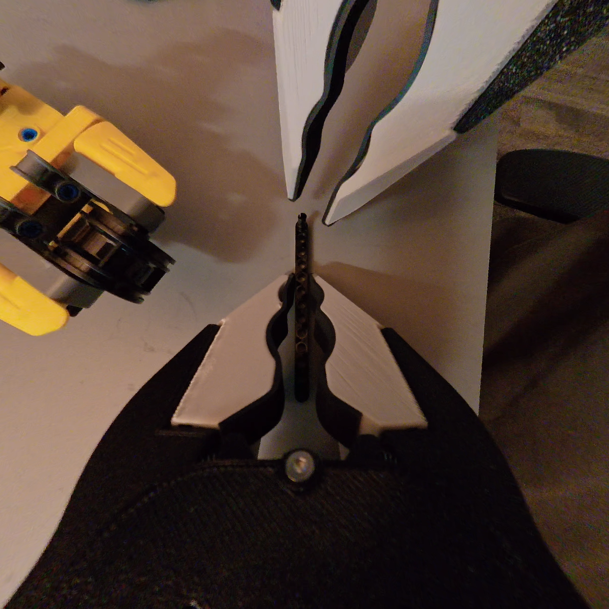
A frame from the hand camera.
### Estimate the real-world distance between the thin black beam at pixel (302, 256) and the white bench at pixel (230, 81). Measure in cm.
14.6

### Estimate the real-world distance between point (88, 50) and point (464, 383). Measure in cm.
33.6

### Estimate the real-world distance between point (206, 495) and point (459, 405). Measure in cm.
6.4

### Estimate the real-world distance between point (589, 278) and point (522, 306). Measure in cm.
3.6

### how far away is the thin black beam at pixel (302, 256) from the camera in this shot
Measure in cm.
15.2

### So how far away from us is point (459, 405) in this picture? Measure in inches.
2.7

